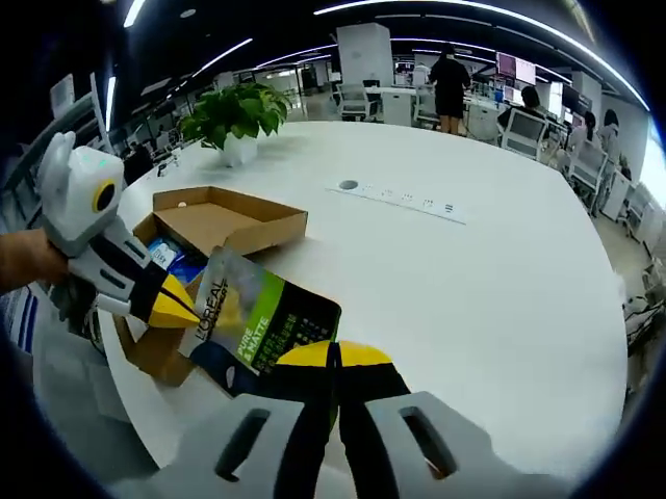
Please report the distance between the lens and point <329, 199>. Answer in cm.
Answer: Maybe 42.8 centimeters.
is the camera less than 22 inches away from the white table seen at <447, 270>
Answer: Yes.
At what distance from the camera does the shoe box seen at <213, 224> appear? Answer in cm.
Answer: That's 32.6 centimeters.
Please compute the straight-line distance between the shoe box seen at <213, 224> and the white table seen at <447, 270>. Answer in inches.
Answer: 14.4 inches
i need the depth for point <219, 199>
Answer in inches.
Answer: About 16.9 inches.
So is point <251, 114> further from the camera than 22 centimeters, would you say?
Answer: Yes.
